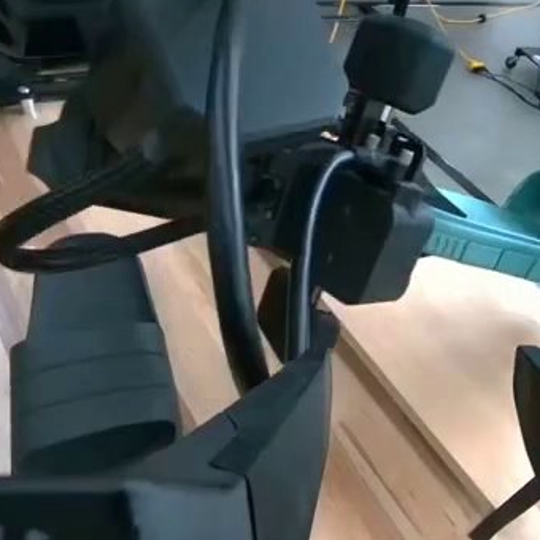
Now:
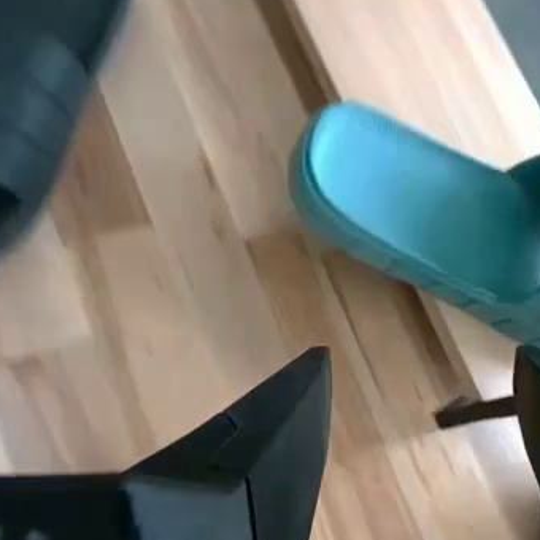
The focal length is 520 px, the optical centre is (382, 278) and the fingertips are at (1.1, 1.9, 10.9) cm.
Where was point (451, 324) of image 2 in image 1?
[457, 455]
